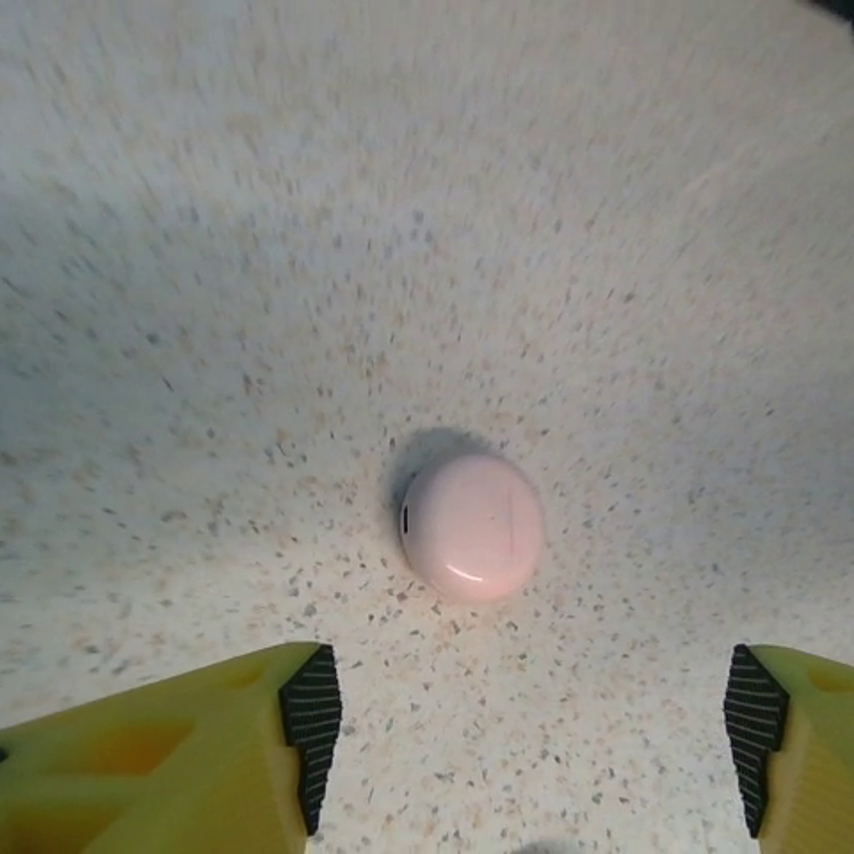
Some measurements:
| hand lateral shift for the closed pink case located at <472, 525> | Left by 1.9cm. |
| the closed pink case along-axis distance ahead of gripper | 11.2cm. |
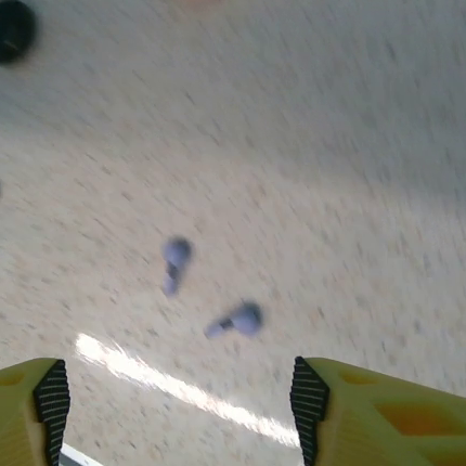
| hand lateral shift for the round black case located at <5, 29> | Left by 12.3cm. |
| the round black case located at <5, 29> along-axis distance ahead of gripper | 26.4cm. |
